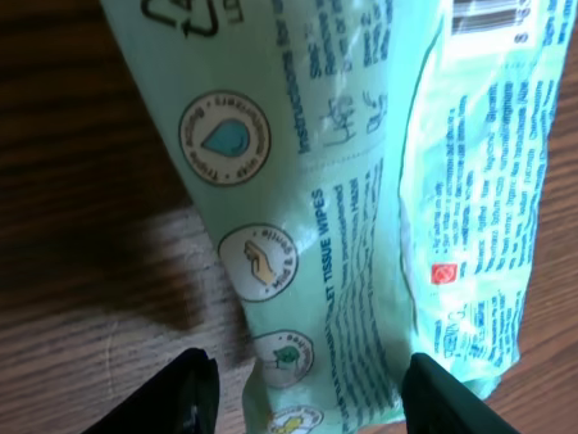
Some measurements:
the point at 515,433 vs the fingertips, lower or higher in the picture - Lower
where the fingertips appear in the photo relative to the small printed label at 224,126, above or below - Below
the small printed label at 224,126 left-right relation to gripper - Left
